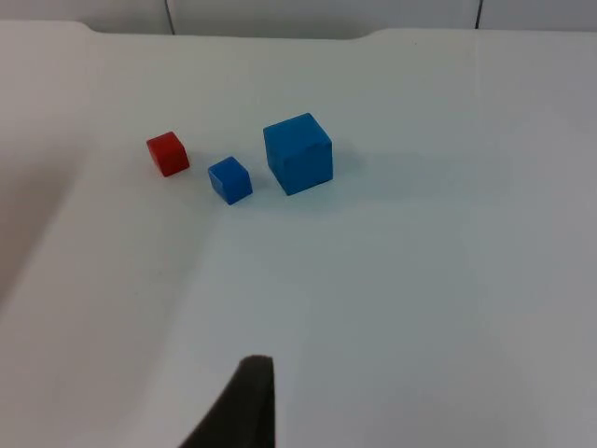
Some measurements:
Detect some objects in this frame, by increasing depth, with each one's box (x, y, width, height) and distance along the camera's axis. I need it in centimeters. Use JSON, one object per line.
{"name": "small blue cube", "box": [263, 113, 70, 82], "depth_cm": 51.3}
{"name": "small blue cube", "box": [208, 157, 45, 47], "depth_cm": 52.8}
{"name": "red cube", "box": [146, 132, 43, 44], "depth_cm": 55.8}

